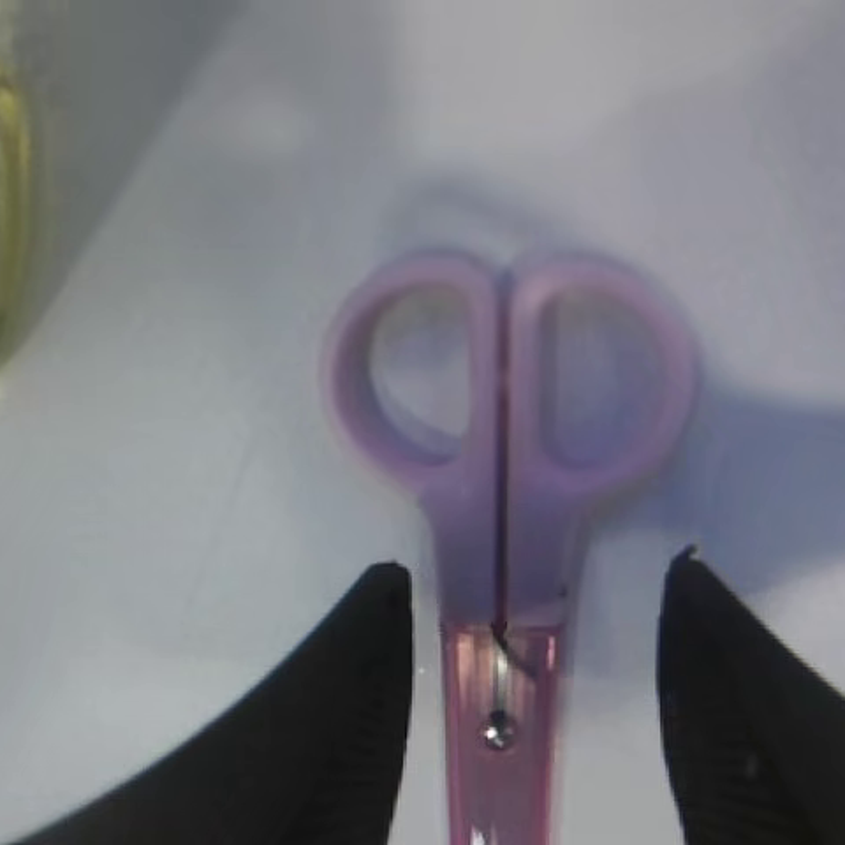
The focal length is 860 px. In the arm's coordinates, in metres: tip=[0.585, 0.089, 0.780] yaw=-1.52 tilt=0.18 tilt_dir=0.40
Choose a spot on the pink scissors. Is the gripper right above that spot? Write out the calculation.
Pink scissors: pixel (506, 449)
Spot straight below the gripper: (538, 588)
Error right in the image ≈ -0.006 m
Error up in the image ≈ 0.021 m
Image right, in the arm's axes = (cos(yaw), sin(yaw)) = (cos(-1.52), sin(-1.52)) = (0.051, -0.999)
Image up, in the arm's axes = (-sin(yaw), cos(yaw)) = (0.999, 0.051)
Move = error right × image right + error up × image up = -0.006 × (0.051, -0.999) + 0.021 × (0.999, 0.051) = (0.021, 0.007) m
Target = tip + move = (0.585, 0.089) + (0.021, 0.007) = (0.606, 0.096) m
Length of the move = √(0.021² + 0.007²) = 0.022 m
Lined up (within 0.02 m)? 0.022 ≥ 0.02, so no
